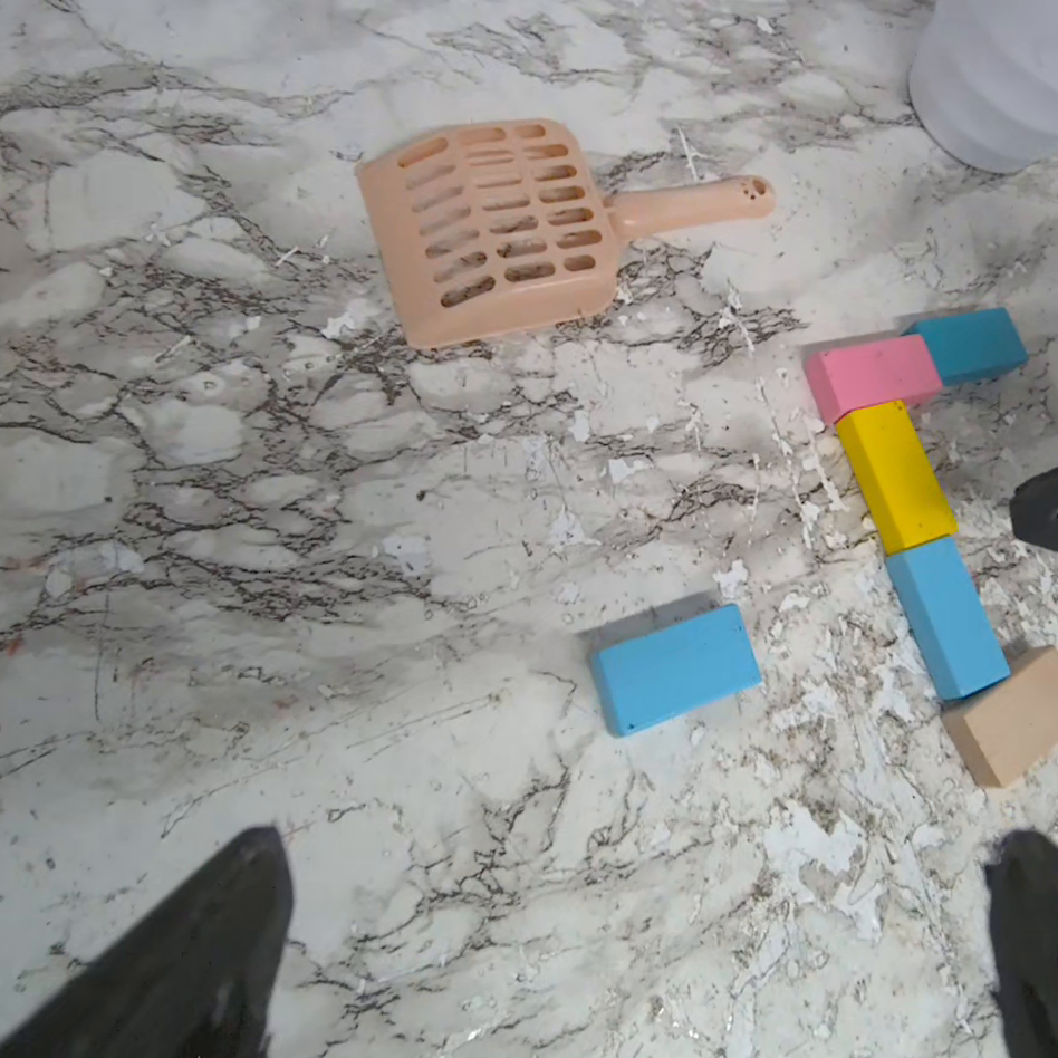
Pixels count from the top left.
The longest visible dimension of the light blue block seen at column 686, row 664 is 2.3 in.
